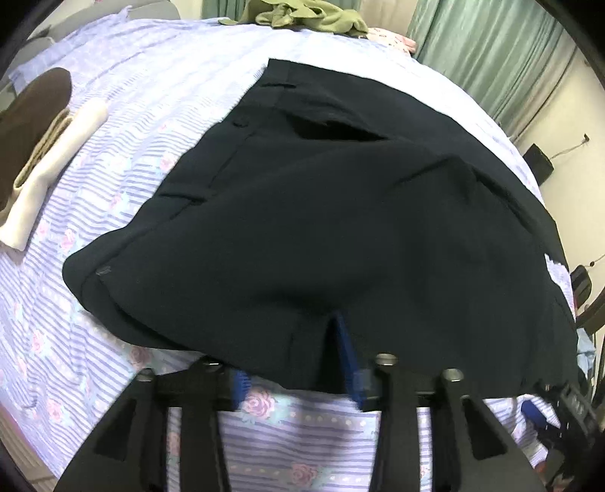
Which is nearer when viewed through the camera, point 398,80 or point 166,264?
point 166,264

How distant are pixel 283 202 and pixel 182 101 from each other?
251mm

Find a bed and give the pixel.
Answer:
(159, 76)

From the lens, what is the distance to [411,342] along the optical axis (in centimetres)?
13.3

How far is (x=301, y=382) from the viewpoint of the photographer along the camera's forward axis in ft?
0.352

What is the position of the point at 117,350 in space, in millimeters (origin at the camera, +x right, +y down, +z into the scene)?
(-121, 61, 109)

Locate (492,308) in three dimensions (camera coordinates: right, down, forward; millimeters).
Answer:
(179, 48, 159)

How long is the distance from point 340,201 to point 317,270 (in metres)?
0.046

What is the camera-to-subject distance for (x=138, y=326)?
9.9cm

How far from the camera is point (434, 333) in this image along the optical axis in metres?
0.140

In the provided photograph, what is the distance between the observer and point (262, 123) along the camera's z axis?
19.7 centimetres

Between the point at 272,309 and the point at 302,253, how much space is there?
1.30 inches

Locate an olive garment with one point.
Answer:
(310,14)

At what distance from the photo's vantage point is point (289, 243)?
4.74 inches

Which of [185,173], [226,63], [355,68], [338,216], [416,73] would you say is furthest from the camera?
[416,73]

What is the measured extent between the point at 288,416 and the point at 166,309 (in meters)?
0.089

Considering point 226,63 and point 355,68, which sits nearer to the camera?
point 226,63

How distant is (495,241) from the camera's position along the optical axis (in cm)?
18.0

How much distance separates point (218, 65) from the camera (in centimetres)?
28.9
